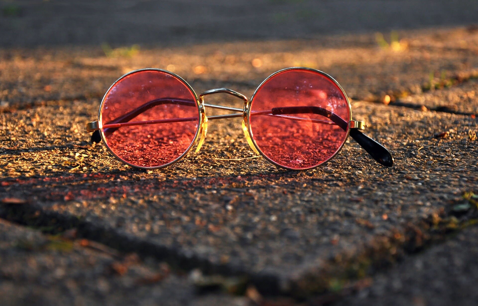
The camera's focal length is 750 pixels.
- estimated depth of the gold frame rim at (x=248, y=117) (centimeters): 36.3
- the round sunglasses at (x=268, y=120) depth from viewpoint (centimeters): 36.8
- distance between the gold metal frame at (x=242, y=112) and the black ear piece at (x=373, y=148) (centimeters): 6.8
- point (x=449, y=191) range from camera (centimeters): 32.6
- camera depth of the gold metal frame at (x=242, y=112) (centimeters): 37.7
